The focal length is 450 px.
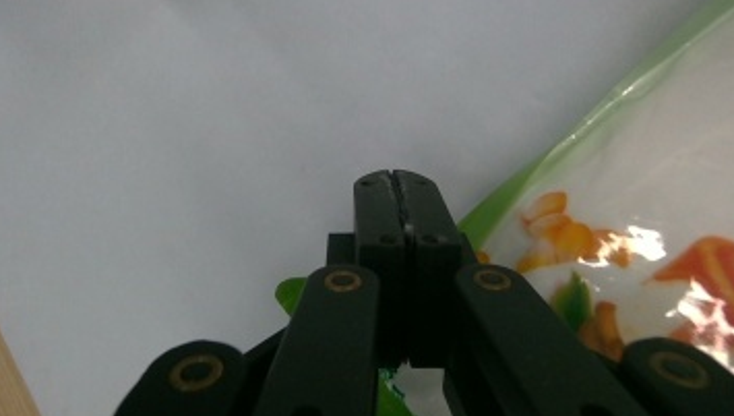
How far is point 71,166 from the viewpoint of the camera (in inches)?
6.09

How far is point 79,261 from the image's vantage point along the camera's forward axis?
14.8 centimetres

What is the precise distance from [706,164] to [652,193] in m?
0.019

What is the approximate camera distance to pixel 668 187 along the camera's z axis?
0.078 meters

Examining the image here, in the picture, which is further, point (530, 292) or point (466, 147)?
point (466, 147)

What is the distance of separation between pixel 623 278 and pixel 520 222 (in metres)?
0.020

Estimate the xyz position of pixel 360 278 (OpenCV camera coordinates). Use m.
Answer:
(-0.001, 0.011, 0.072)

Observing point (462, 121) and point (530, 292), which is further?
point (462, 121)

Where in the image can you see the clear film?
(691, 187)

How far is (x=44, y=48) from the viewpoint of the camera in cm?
16.7

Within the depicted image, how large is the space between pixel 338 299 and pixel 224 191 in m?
0.077

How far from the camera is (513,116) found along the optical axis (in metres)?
0.107

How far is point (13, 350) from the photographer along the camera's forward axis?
153mm

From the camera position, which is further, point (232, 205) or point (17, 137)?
point (17, 137)

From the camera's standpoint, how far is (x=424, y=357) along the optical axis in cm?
8.1

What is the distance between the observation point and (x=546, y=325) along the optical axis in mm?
62

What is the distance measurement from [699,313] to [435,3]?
0.092m

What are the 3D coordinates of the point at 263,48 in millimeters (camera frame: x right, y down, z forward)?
(-31, -48, 134)
